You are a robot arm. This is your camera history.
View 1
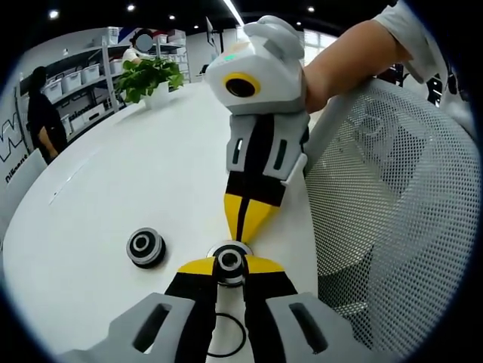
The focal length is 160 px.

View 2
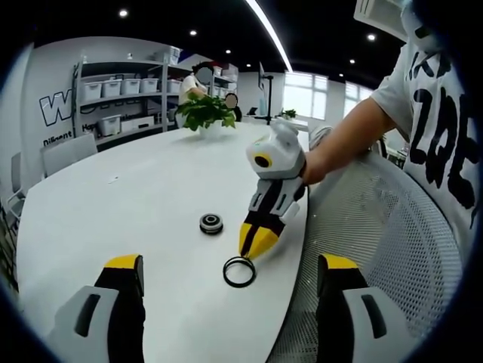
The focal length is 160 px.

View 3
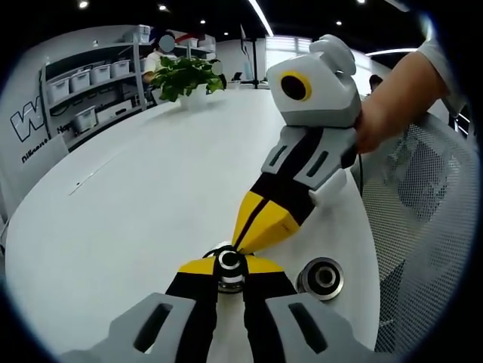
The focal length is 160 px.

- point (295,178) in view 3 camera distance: 0.114 metres
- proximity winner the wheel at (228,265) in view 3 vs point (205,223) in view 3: The wheel at (228,265) in view 3
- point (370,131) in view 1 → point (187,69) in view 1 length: 4.814 metres
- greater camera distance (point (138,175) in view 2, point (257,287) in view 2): Point (138,175) in view 2
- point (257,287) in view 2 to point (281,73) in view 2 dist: 6.267 metres
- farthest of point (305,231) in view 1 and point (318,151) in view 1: Point (318,151) in view 1
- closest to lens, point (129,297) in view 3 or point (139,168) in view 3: Point (129,297) in view 3
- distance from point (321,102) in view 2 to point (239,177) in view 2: 5.674 metres
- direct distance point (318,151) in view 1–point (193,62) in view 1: 5.550 metres
